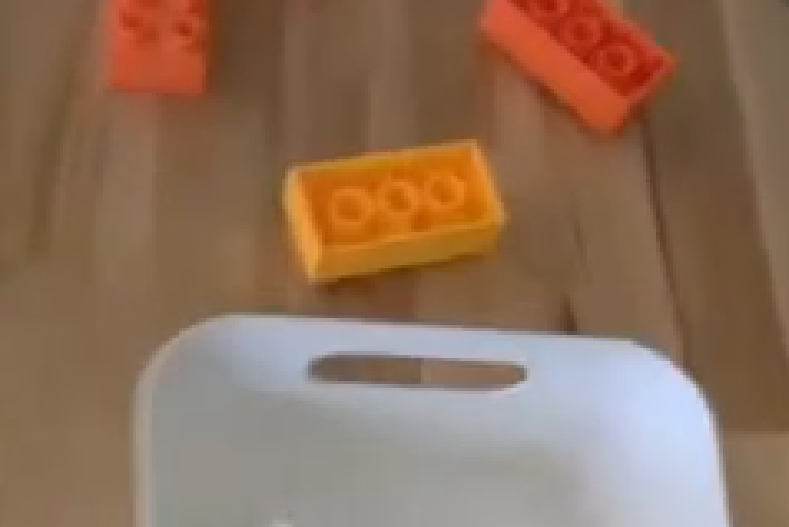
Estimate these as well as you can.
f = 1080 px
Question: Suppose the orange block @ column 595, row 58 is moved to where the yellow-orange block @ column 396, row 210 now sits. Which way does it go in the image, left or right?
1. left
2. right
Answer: 1

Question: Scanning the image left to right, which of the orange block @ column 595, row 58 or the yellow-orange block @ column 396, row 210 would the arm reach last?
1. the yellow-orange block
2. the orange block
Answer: 2

